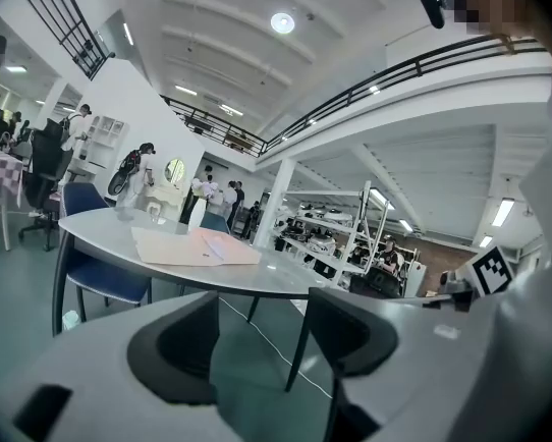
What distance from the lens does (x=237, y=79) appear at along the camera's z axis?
4803mm

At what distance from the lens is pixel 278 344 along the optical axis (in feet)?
3.54

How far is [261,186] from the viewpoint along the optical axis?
19.537ft

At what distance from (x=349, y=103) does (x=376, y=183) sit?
199.7 centimetres

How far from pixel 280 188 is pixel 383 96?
2.40 metres

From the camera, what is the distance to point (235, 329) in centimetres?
109.3

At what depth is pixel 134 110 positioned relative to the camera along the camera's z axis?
2227 mm

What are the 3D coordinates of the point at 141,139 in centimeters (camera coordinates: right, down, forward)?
(-300.1, -186.3, 245.3)

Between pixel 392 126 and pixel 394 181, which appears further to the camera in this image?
pixel 394 181

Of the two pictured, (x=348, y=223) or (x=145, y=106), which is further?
(x=145, y=106)

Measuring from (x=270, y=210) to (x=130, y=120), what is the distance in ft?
12.85

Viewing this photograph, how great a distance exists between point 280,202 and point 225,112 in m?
6.42

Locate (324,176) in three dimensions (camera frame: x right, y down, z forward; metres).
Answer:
(1.385, -1.250, 4.222)

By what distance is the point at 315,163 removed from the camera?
143.26 inches

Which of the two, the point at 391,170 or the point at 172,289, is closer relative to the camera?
the point at 172,289

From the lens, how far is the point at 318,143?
2.40 meters

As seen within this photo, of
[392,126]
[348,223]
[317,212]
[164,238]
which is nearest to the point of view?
[164,238]

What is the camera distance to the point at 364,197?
154.7 centimetres

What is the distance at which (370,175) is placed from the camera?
3156 millimetres

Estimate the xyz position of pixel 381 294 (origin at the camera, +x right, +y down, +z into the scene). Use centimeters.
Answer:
(88.7, 61.3, 110.2)

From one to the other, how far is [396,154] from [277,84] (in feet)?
17.22

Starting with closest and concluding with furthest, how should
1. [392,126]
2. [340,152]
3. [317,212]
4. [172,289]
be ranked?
1. [172,289]
2. [392,126]
3. [317,212]
4. [340,152]

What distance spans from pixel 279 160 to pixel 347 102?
6.310ft
